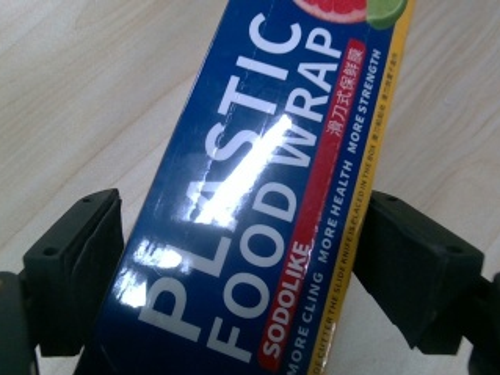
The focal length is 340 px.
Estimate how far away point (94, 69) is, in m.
0.142
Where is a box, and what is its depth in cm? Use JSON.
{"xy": [226, 294], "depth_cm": 7.4}
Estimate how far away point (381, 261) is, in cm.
7.8
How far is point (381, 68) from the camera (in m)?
0.089
